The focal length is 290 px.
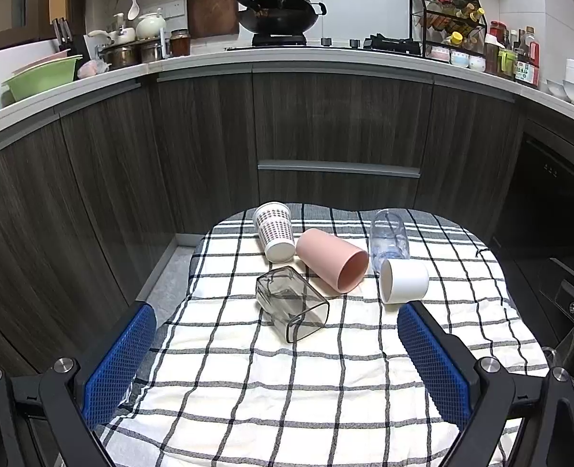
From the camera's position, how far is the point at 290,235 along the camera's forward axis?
50.4 centimetres

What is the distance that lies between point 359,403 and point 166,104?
1046mm

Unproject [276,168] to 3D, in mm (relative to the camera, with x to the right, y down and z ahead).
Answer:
(-36, -232, 1036)

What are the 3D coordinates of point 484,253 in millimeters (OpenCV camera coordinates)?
(418, 47, 519)

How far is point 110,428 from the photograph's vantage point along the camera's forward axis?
24.7 cm

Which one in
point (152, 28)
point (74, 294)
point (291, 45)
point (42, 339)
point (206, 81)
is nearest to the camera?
point (42, 339)

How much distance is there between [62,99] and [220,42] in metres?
1.024

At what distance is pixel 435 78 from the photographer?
2.557ft

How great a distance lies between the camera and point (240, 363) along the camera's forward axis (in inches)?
13.83

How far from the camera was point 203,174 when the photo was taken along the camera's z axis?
107.7 centimetres

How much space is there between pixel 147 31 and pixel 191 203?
0.910 m

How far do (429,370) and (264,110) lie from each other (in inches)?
37.64

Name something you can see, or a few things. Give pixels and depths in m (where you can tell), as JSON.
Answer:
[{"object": "smoky square cup", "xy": [292, 305], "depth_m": 0.398}, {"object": "dotted white cup", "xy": [275, 231], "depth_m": 0.503}, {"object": "pink cup", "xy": [331, 259], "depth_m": 0.436}, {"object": "checked cloth", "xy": [280, 398], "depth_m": 0.312}, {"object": "clear cup", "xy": [390, 233]}, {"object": "spice rack", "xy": [447, 23], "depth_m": 0.959}]

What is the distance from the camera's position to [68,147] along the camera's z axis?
558 millimetres

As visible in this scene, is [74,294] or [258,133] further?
[258,133]

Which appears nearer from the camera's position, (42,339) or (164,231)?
(42,339)

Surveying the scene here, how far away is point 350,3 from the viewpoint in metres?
1.084

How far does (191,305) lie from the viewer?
42.9 centimetres
